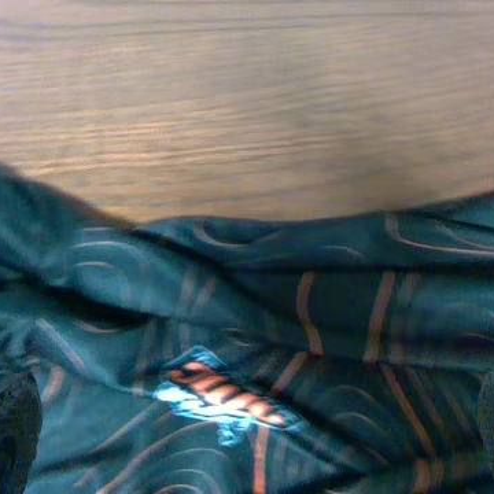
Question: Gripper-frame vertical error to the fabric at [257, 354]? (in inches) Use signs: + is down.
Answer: 3.3

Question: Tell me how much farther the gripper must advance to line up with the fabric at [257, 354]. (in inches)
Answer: 4.9

